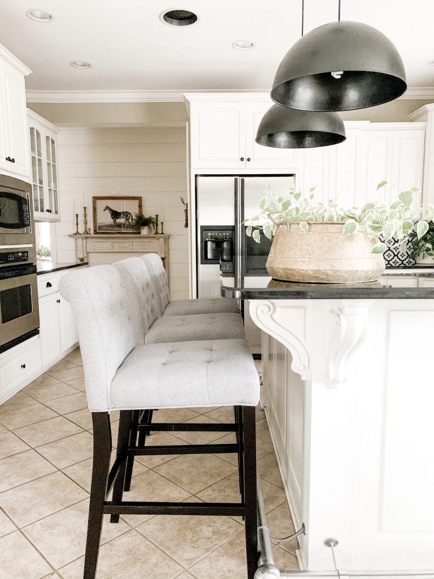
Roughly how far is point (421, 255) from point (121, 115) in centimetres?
365

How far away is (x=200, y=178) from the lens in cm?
383

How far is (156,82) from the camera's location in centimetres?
412

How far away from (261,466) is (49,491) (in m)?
1.01

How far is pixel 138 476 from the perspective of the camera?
2.01 meters

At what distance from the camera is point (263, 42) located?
3311 mm

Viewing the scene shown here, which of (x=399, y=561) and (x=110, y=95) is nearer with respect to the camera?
(x=399, y=561)

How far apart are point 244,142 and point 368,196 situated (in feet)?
4.57

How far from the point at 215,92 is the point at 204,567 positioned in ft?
13.4

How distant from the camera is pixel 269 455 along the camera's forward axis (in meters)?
2.18

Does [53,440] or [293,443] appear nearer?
[293,443]

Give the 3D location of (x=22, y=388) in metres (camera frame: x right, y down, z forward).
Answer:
(-1.53, 0.78, 3.25)

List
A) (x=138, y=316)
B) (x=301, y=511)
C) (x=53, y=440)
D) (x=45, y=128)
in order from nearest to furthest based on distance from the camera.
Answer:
(x=301, y=511) < (x=138, y=316) < (x=53, y=440) < (x=45, y=128)

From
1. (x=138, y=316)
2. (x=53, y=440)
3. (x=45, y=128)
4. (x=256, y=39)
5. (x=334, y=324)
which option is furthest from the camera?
(x=45, y=128)

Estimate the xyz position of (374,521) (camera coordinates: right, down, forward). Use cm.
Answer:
(51, 75, 134)

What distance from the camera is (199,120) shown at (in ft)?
12.5

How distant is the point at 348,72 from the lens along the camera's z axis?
136 cm

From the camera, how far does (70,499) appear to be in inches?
72.1

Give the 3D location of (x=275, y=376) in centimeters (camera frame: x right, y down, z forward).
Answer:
(31, 46, 218)

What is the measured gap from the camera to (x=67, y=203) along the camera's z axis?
5457 mm

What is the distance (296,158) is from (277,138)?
2036mm

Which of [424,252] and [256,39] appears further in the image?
[424,252]

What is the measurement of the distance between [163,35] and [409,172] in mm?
2698
